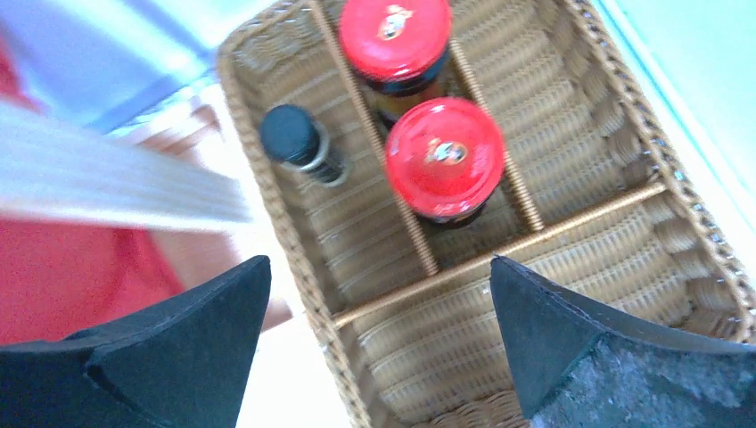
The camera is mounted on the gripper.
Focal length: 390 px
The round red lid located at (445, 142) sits 10 centimetres from the gripper's fingertips.
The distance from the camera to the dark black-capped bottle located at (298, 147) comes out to 26 centimetres.
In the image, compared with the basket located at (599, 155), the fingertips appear lower.
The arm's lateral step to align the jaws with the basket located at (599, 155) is 18 centimetres right.
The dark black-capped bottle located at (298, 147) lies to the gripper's left.
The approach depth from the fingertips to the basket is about 17 centimetres.
